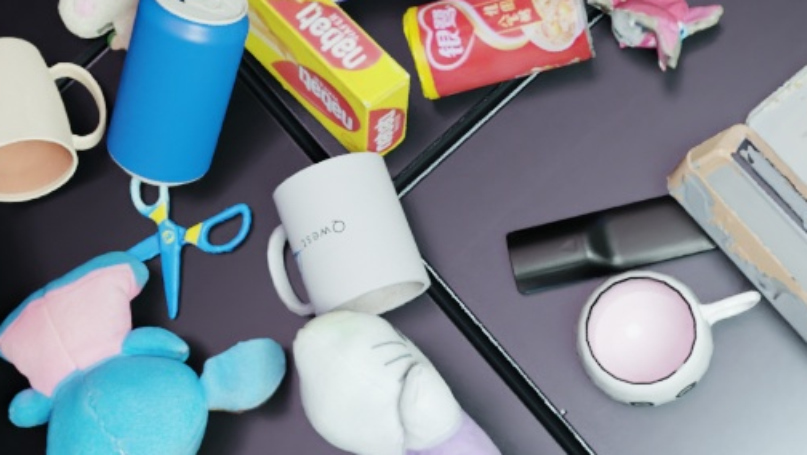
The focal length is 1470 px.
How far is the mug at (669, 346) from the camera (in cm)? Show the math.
Opposite edges: (584, 304), (759, 302)
Actual size ≈ 11.5 cm
Size in the image = √((759 − 584)² + (304 − 302)²) = 175 px
Depth = focal length × actual size ÷ size in the image = 1470 × 11.5 ÷ 175 = 96.6 cm
